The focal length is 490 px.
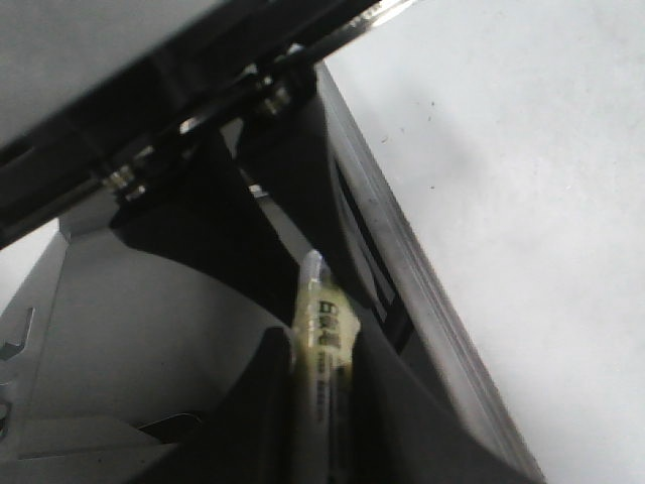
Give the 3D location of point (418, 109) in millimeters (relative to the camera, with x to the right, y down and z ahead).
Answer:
(46, -61, 248)

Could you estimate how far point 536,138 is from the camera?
8.23 inches

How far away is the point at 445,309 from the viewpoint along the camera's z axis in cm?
21.7

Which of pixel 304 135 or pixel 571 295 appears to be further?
pixel 571 295

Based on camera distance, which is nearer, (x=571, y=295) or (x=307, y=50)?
(x=307, y=50)

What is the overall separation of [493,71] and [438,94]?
0.027 metres

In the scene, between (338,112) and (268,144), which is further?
(338,112)

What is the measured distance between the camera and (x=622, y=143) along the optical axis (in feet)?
0.615

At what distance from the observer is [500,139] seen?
0.720 feet

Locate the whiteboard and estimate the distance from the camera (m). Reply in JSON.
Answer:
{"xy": [523, 201], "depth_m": 0.208}

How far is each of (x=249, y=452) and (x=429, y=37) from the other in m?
0.233

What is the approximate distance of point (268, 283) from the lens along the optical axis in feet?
0.481

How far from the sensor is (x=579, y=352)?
0.608ft

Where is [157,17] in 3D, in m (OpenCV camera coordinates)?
(-0.029, -0.036, 0.085)

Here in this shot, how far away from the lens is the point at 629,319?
17.8 centimetres

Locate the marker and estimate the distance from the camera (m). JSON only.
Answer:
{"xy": [320, 344], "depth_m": 0.104}

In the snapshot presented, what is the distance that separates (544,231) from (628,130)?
47 mm

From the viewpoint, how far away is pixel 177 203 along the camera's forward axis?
126 millimetres

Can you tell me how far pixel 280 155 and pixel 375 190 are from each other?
12.9 cm
